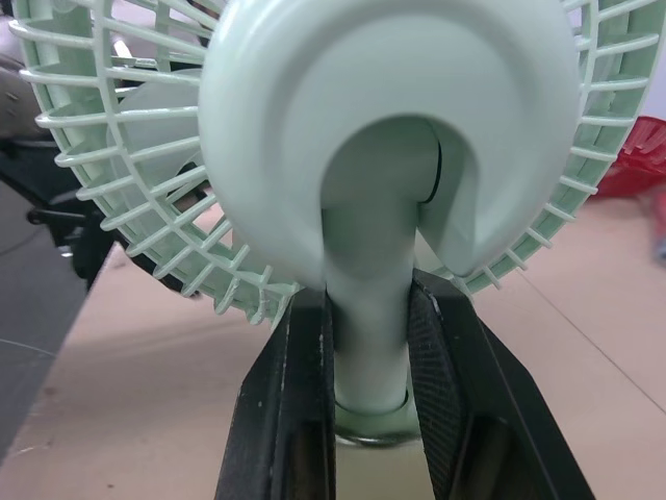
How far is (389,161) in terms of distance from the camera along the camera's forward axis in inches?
2.55

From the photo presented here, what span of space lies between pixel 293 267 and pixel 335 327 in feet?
0.08

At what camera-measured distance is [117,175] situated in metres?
0.09

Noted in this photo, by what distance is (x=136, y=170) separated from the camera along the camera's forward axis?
86 mm

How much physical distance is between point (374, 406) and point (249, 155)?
0.234ft

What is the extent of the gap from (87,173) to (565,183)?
112 mm

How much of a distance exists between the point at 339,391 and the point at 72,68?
9.0 centimetres

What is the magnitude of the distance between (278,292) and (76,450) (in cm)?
22.9

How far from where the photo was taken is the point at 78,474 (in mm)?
232

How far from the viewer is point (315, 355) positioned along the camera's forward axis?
0.207 feet

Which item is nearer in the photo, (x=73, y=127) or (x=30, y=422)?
(x=73, y=127)

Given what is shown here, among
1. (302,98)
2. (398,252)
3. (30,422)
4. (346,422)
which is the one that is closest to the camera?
(302,98)

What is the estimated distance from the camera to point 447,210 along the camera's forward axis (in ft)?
0.22

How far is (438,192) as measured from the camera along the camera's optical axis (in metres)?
0.07

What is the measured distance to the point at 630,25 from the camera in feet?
0.28

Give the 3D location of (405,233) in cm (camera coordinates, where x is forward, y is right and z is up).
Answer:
(7.5, 1.3, 0.4)

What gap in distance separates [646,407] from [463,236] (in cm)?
24.6

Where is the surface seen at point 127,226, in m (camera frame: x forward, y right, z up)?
(0.091, -0.046, 0.006)

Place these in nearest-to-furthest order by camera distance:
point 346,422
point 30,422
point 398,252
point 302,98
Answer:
1. point 302,98
2. point 398,252
3. point 346,422
4. point 30,422

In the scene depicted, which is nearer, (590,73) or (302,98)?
(302,98)

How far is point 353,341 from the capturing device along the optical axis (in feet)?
0.29

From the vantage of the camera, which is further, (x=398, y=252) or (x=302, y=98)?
(x=398, y=252)

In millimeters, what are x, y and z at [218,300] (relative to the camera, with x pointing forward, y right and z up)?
(105, -30, -12)
